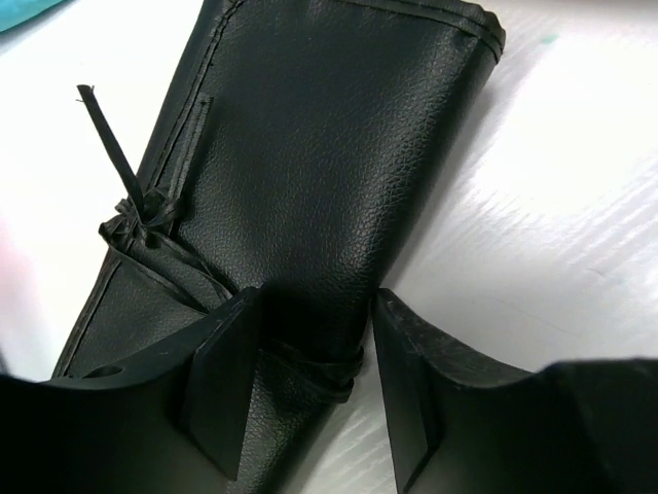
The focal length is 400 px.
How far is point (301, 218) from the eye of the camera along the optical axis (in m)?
0.139

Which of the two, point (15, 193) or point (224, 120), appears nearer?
point (224, 120)

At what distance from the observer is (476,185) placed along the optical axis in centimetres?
13.3

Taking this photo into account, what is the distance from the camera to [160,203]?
0.159 meters

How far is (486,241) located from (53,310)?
221 mm

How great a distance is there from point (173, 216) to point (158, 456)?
0.352ft

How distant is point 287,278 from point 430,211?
54 millimetres

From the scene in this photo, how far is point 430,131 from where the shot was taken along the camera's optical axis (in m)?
0.125

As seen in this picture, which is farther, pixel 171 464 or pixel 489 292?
pixel 489 292

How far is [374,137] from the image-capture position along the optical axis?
0.131m

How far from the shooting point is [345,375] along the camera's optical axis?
136mm

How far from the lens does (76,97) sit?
21.1 cm

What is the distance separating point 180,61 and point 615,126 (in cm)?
16.5

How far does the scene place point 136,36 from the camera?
0.640 ft

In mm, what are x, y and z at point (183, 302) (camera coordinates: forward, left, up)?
(152, 56, -19)

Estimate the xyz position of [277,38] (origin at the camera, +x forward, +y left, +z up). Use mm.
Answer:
(150, 20, 80)

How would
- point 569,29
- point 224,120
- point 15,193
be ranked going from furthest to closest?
point 15,193, point 224,120, point 569,29
